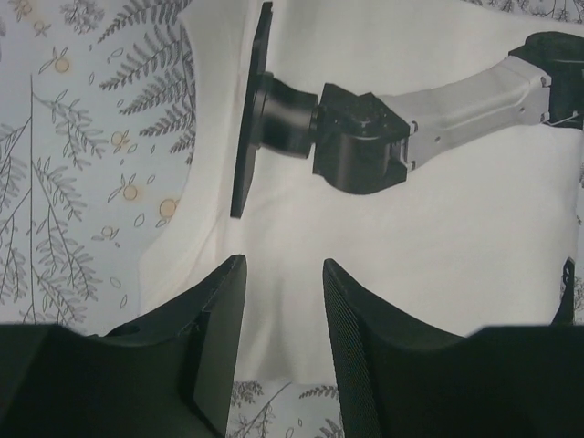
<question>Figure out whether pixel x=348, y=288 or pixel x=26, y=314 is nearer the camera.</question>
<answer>Pixel x=348, y=288.</answer>
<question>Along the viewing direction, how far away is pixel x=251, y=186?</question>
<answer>About 0.192 metres.</answer>
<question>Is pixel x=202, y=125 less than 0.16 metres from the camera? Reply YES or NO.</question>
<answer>NO.</answer>
